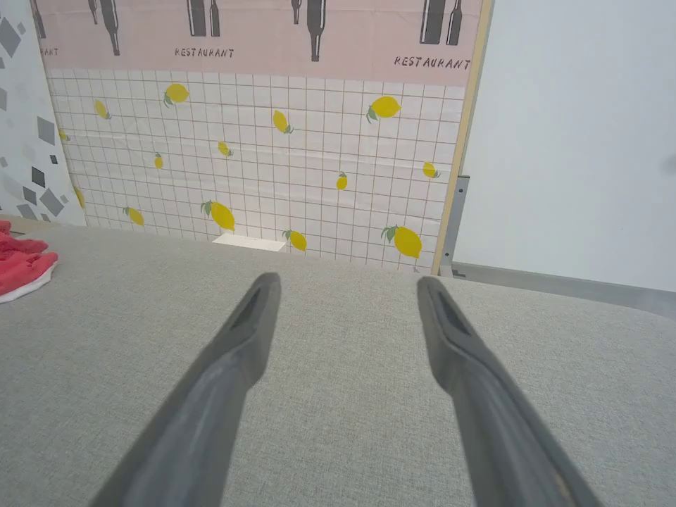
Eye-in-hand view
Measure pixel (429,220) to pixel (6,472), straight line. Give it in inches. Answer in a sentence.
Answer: The segment joining pixel (429,220) and pixel (6,472) has a length of 35.7 in.
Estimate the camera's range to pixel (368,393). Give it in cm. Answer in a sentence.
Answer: From where the picture was taken, pixel (368,393) is about 29.4 cm away.
